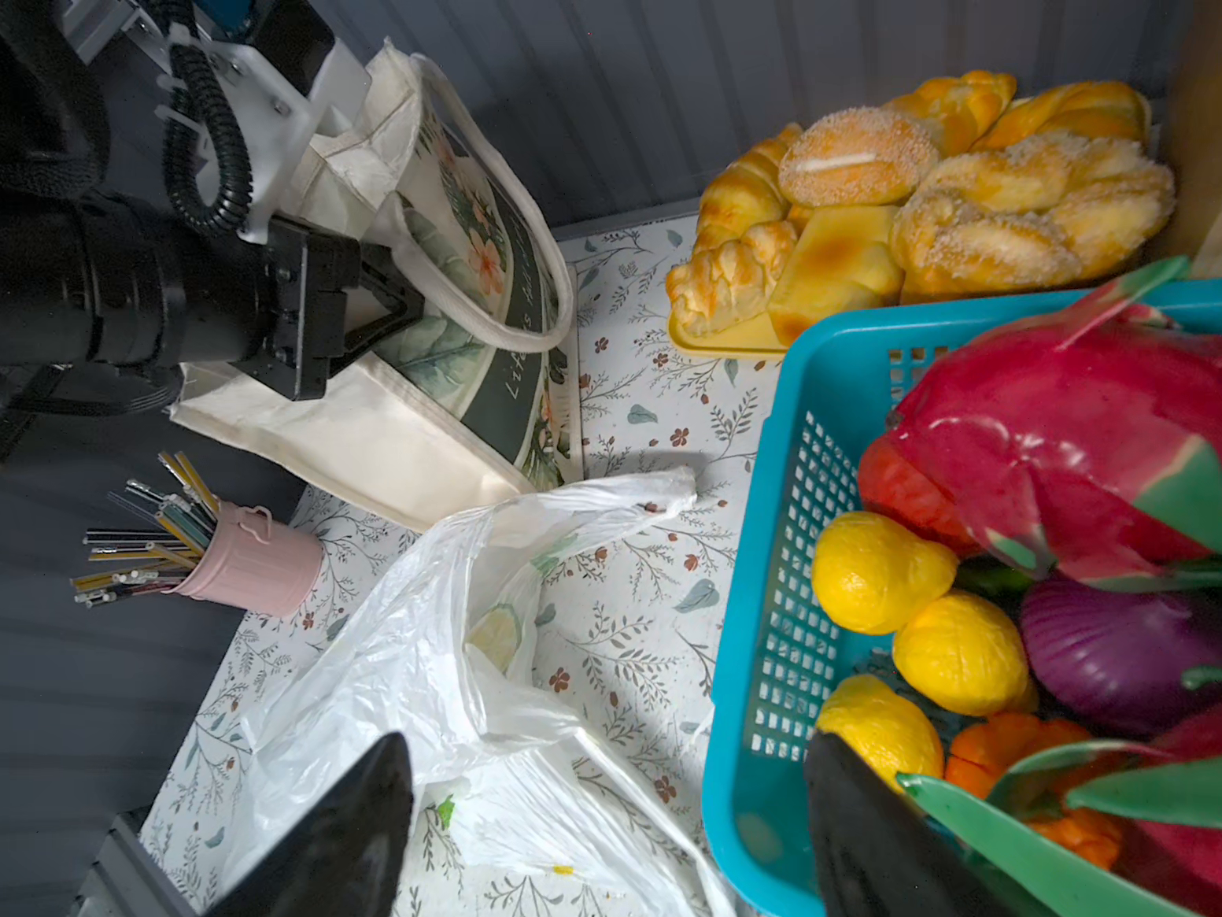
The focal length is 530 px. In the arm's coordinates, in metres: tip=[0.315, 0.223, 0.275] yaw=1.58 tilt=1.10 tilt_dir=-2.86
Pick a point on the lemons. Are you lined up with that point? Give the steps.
Lemons: pixel (876, 572)
Going straight down, the gripper lands at: (828, 796)
Error right in the picture ≈ 0.053 m
Error up in the picture ≈ 0.083 m
Picture right, in the arm's axes = (cos(yaw), sin(yaw)) = (cos(1.58), sin(1.58)) = (-0.009, 1.000)
Picture up, in the arm's axes = (-sin(yaw), cos(yaw)) = (-1.000, -0.009)
Move = error right · picture right + error up · picture up = 0.053 · (-0.009, 1.000) + 0.083 · (-1.000, -0.009) = (-0.083, 0.052) m
New position = tip + move = (0.315, 0.223) + (-0.083, 0.052) = (0.232, 0.275) m
Distance to move = √((-0.083)² + 0.052²) = 0.098 m
Lined up (within 0.02 m)? 0.098 ≥ 0.02, so no
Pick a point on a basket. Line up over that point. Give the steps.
Basket: pixel (743, 639)
Going straight down, the gripper lands at: (828, 796)
Error right in the picture ≈ -0.010 m
Error up in the picture ≈ 0.057 m
Picture right, in the arm's axes = (cos(yaw), sin(yaw)) = (cos(1.58), sin(1.58)) = (-0.009, 1.000)
Picture up, in the arm's axes = (-sin(yaw), cos(yaw)) = (-1.000, -0.009)
Move = error right · picture right + error up · picture up = -0.010 · (-0.009, 1.000) + 0.057 · (-1.000, -0.009) = (-0.057, -0.011) m
New position = tip + move = (0.315, 0.223) + (-0.057, -0.011) = (0.258, 0.212) m
Distance to move = √((-0.057)² + (-0.011)²) = 0.058 m
Lined up to begin with (within 0.02 m)? 0.058 ≥ 0.02, so no
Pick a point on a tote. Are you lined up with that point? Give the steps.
Tote: pixel (373, 442)
Going straight down, the gripper lands at: (828, 796)
Error right in the picture ≈ -0.202 m
Error up in the picture ≈ 0.176 m
Picture right, in the arm's axes = (cos(yaw), sin(yaw)) = (cos(1.58), sin(1.58)) = (-0.009, 1.000)
Picture up, in the arm's axes = (-sin(yaw), cos(yaw)) = (-1.000, -0.009)
Move = error right · picture right + error up · picture up = -0.202 · (-0.009, 1.000) + 0.176 · (-1.000, -0.009) = (-0.174, -0.204) m
New position = tip + move = (0.315, 0.223) + (-0.174, -0.204) = (0.141, 0.019) m
Distance to move = √((-0.174)² + (-0.204)²) = 0.268 m
Lined up (within 0.02 m)? 0.268 ≥ 0.02, so no
